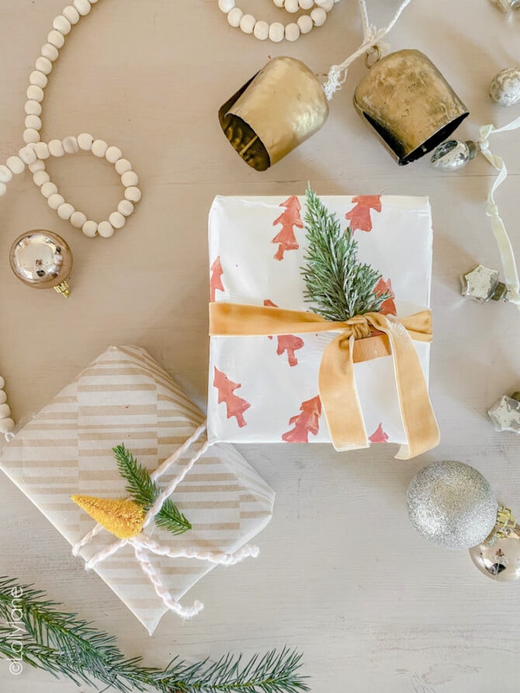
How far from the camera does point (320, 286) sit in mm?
582

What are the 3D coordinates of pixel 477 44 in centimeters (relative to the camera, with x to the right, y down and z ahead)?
(31, -43, 81)

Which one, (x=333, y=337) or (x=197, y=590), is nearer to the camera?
(x=333, y=337)

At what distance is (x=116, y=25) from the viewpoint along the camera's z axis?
2.68 feet

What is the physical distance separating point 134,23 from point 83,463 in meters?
0.62

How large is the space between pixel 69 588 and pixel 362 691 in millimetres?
439

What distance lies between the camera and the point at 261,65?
81 centimetres

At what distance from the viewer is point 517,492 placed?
80 centimetres

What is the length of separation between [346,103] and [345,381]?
44 centimetres

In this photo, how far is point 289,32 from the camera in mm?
795

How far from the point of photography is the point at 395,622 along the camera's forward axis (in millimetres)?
798

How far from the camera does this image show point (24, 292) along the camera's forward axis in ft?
2.66

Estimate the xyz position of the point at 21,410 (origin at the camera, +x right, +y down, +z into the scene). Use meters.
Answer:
(-0.34, 0.09, 0.81)

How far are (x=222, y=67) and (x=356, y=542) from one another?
70 cm

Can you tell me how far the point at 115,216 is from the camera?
79 cm

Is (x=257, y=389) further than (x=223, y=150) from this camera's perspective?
No

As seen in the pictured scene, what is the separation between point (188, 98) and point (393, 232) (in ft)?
1.23

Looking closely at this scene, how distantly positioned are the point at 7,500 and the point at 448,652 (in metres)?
0.66

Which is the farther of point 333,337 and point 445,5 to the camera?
point 445,5

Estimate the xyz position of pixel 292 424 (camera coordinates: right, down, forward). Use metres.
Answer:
(0.04, 0.09, 0.68)

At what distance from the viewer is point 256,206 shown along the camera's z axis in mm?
657
